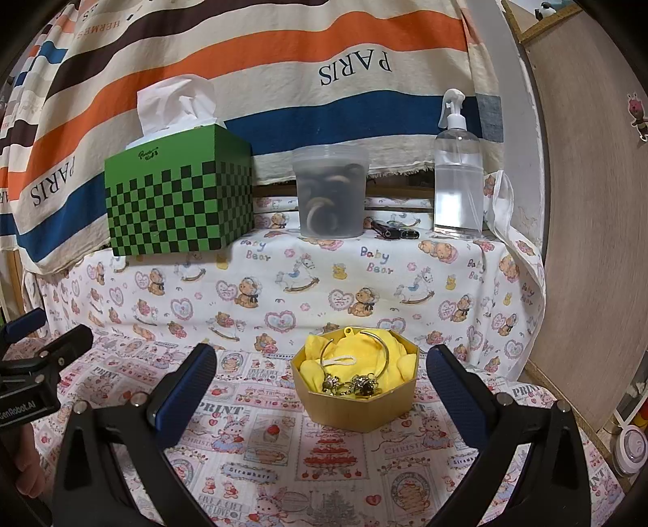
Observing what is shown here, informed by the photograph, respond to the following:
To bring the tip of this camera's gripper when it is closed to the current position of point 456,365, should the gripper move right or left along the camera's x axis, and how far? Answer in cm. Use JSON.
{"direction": "right", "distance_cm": 5.2}

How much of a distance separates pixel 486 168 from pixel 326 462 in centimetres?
38.0

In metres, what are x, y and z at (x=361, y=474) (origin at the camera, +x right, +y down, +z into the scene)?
(0.029, 0.148, 0.137)

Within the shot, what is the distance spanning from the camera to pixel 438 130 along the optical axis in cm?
29.2

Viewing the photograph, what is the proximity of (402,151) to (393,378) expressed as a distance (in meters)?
0.272

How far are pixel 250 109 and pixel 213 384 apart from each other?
0.360 m

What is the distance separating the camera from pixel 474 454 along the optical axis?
13.6 centimetres

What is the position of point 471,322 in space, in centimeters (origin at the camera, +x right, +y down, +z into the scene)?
(19.3, 6.3, 27.5)

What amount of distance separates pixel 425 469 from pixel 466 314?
0.206 m

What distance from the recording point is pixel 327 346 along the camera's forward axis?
0.240 meters

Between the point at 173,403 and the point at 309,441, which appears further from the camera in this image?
the point at 309,441

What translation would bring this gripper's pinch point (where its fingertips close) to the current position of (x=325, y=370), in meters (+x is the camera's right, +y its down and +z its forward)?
(0.002, 0.060, 0.104)

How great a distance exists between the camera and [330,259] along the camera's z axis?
10.21 inches

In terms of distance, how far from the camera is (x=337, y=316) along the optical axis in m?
0.282

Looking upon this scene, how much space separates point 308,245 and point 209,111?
23.3cm

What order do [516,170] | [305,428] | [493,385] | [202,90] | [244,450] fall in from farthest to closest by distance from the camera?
[516,170]
[202,90]
[493,385]
[305,428]
[244,450]

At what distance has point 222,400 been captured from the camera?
8.43 inches

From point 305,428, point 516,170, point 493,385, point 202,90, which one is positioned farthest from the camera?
point 516,170

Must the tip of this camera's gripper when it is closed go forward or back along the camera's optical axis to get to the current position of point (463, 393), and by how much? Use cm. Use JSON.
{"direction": "back", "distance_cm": 5.9}

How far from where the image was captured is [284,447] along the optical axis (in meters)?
0.165

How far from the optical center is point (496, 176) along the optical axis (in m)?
0.252

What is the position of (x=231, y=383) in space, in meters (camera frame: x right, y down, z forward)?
(-0.099, 0.120, 0.241)

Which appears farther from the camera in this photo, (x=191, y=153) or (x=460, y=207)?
(x=460, y=207)

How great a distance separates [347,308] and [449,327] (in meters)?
0.135

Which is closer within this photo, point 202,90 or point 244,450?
point 244,450

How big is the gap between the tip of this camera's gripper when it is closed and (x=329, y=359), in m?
0.124

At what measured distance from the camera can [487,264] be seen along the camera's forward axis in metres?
0.243
